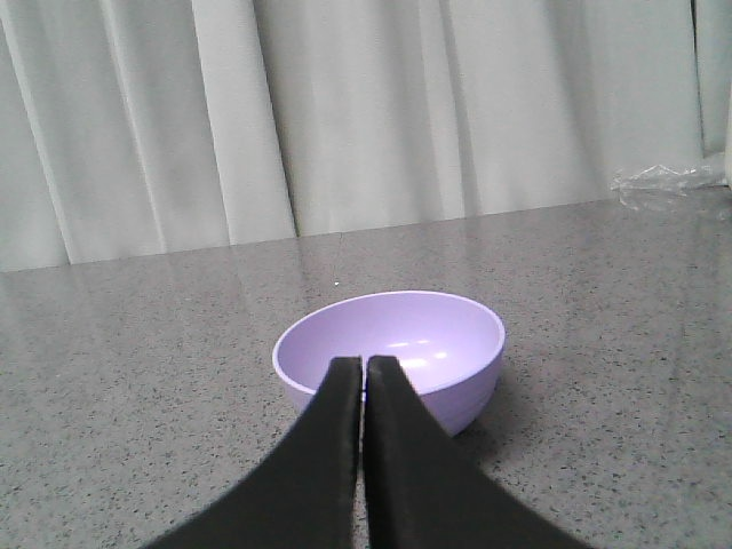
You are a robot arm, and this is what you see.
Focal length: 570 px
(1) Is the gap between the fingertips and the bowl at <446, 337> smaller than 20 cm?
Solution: no
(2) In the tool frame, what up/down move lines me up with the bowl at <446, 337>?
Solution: down by 11.1 cm
